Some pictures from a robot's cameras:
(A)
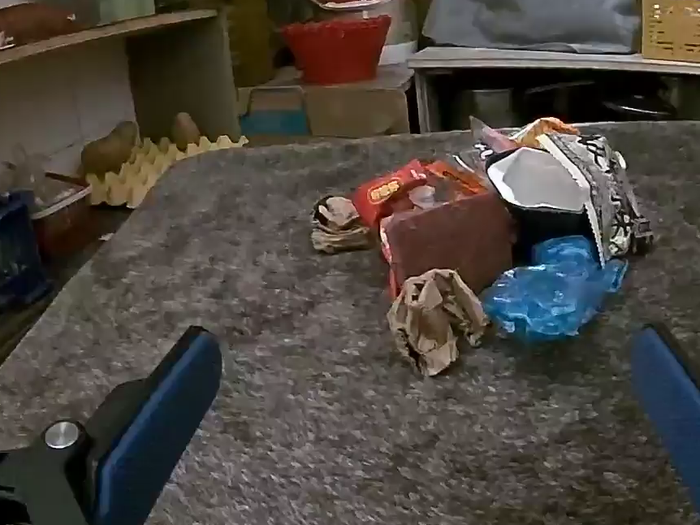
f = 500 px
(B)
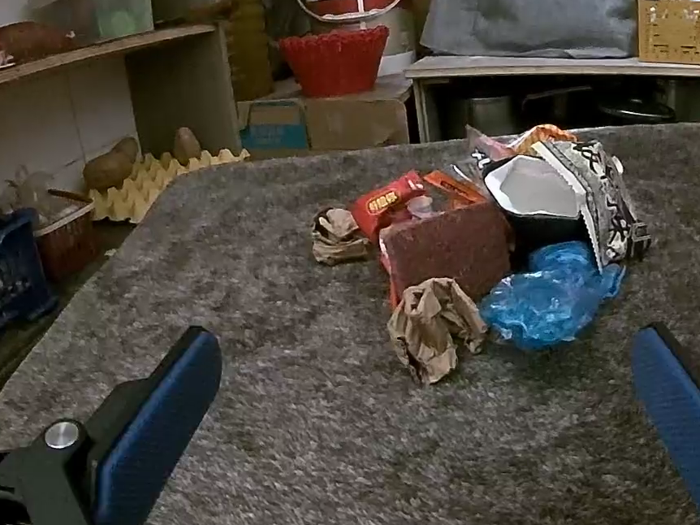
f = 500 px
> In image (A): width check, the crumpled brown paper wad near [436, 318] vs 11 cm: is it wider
no
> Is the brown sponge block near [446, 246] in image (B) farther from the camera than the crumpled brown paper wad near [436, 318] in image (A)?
yes
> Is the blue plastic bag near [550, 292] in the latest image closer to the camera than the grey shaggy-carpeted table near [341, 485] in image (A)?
no
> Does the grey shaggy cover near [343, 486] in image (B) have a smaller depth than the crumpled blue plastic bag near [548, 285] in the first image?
yes
